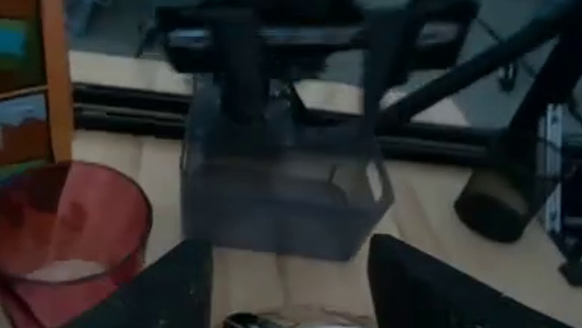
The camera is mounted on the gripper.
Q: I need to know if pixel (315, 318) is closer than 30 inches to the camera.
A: yep
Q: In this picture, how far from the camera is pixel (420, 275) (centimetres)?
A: about 8.5 centimetres
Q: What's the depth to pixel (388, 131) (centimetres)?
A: about 67.5 centimetres
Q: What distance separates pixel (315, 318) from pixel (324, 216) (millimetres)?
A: about 88 millimetres
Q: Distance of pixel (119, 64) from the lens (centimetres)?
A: about 67.8 centimetres
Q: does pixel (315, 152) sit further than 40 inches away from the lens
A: nope
